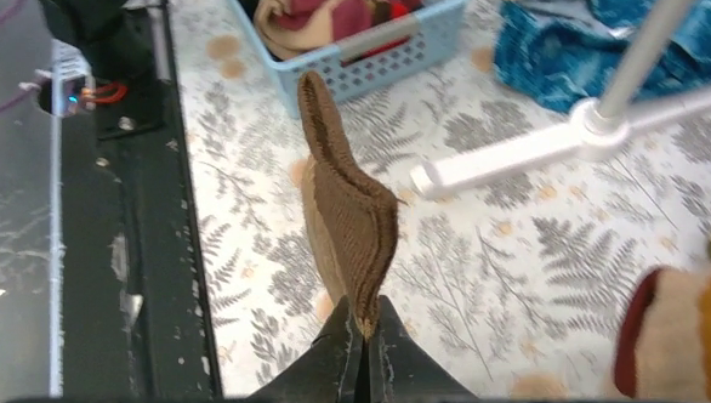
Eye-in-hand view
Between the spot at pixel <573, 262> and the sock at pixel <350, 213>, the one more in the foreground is the sock at pixel <350, 213>.
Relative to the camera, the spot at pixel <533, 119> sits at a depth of 536 millimeters.
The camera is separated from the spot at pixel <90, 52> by 560 millimeters.
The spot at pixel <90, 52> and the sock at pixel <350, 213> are 547 millimeters apart.
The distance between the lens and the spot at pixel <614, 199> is 479 millimeters.
